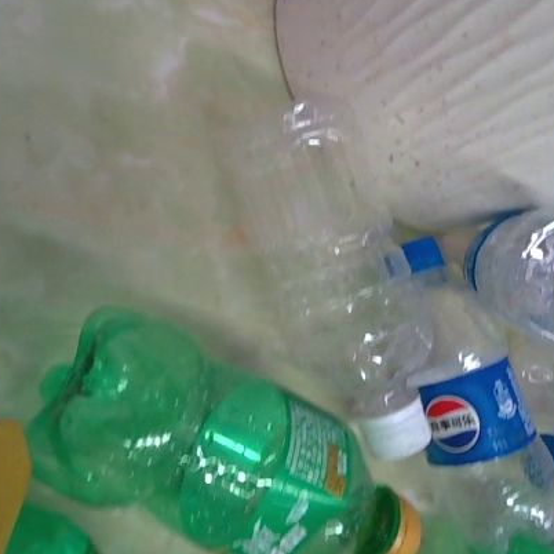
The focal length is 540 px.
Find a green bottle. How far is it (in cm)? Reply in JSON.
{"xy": [219, 454], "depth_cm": 16.9}
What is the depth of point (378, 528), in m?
0.215
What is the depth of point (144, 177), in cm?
23.9
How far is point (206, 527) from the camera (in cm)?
16.9
